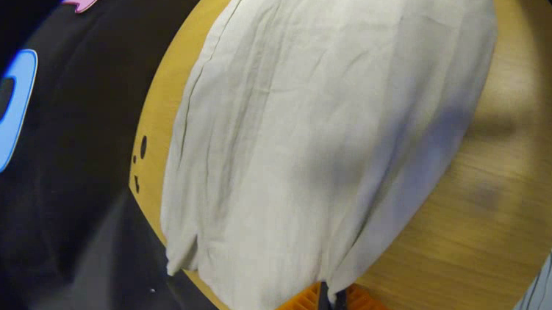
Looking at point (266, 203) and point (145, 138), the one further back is point (145, 138).
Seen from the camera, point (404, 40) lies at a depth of 118 millimeters.
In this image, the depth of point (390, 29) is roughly 129 millimeters.
